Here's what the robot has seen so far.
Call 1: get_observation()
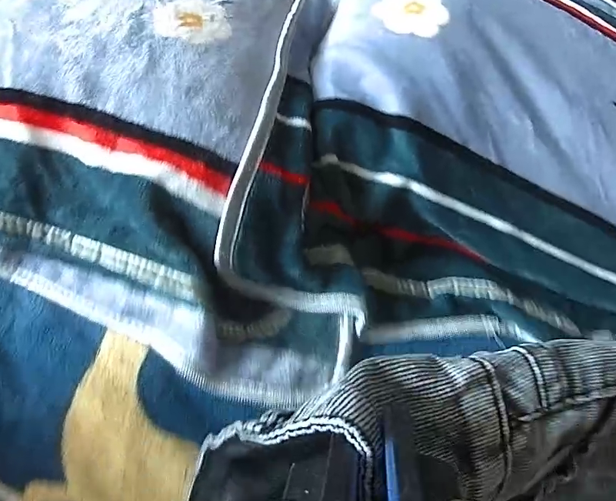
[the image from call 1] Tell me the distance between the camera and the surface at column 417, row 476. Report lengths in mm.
79 mm.
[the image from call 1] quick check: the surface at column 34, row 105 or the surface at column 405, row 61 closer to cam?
The surface at column 34, row 105.
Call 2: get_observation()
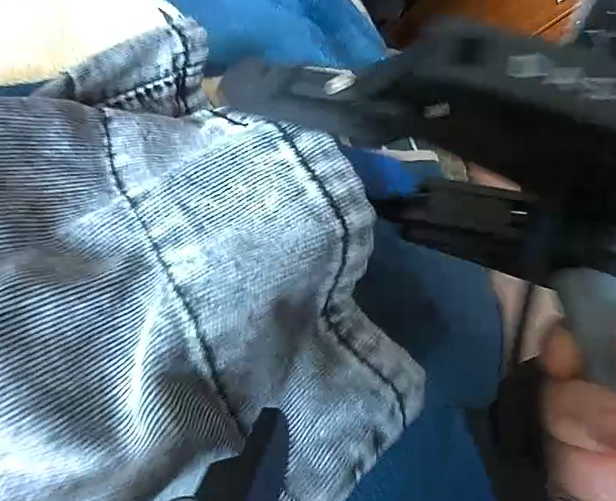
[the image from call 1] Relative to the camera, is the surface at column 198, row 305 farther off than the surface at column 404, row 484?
Yes.
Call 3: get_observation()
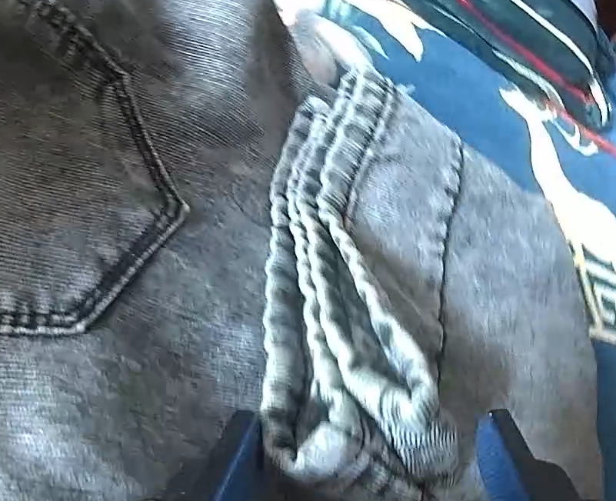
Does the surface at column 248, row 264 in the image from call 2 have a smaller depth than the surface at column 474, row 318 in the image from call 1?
Yes.
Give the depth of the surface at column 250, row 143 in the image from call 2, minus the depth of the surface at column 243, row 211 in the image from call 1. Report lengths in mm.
-121 mm.
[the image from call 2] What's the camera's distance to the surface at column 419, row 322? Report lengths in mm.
235 mm.
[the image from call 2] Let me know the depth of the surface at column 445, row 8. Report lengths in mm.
1282 mm.
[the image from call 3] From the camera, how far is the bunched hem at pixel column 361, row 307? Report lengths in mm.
146 mm.
